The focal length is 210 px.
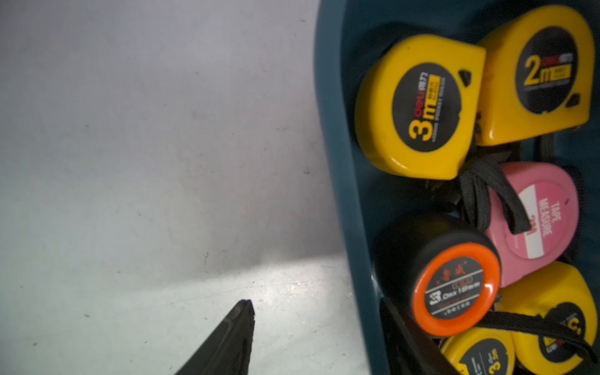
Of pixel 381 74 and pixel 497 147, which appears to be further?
pixel 497 147

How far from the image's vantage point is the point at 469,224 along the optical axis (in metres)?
0.100

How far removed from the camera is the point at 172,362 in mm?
116

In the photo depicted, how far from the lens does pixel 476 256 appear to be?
9.4 cm

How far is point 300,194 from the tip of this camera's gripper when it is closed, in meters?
0.050

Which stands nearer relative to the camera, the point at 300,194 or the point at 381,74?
the point at 381,74

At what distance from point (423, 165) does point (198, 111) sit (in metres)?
0.104

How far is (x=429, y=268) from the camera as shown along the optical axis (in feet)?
0.294

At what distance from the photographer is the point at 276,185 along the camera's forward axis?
0.109 meters

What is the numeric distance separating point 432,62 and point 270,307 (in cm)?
13.7

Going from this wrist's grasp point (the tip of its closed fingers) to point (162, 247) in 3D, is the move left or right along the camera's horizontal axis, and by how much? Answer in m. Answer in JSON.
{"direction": "left", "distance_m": 0.073}

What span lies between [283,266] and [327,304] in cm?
3.6

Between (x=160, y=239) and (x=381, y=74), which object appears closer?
(x=381, y=74)

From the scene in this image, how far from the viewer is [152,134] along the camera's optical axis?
0.097 meters

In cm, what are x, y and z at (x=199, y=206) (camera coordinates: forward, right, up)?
(10.5, -5.4, -0.9)

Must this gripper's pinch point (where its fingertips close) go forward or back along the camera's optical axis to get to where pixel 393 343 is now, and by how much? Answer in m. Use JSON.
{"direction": "back", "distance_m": 0.025}

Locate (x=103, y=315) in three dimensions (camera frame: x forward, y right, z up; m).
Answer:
(0.107, -0.103, -0.061)

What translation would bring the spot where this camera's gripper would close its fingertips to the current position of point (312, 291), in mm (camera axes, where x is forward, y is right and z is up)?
(27, 3, -6)

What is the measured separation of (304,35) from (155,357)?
0.175m

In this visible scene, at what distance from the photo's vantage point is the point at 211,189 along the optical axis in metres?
0.105

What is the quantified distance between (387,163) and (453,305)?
6.8cm

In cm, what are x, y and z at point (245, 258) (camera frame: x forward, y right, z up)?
(11.3, -3.3, -3.6)

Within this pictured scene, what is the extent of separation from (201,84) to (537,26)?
147 millimetres

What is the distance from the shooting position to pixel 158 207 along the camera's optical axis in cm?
10.2

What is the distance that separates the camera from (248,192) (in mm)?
108
